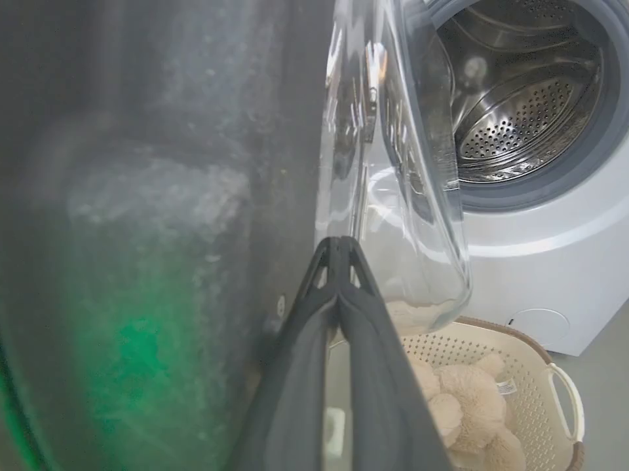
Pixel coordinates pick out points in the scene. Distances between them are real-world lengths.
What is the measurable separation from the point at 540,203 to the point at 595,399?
42.8 cm

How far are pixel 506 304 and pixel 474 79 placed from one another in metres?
0.53

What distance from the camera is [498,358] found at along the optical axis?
1.701 ft

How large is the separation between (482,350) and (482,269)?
0.14 metres

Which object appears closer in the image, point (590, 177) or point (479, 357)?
point (590, 177)

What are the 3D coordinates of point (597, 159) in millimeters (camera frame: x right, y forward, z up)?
(410, 411, 110)

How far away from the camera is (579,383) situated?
0.59 meters

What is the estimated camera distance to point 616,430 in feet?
1.68

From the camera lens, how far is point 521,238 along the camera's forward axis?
51.5 centimetres

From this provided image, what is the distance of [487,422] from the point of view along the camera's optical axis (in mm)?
441

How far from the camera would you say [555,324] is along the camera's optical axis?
57.4 cm

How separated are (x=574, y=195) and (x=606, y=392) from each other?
0.44 metres

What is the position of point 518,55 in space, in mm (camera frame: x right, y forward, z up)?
(438, 626, 390)

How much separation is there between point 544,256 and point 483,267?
10.0 cm

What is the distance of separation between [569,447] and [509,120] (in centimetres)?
65.4

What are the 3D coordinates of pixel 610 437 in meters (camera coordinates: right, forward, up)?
(0.530, 0.505, -0.367)

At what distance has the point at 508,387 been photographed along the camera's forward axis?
482 mm

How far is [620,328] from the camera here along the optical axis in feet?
2.25

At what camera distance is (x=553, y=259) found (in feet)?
1.64
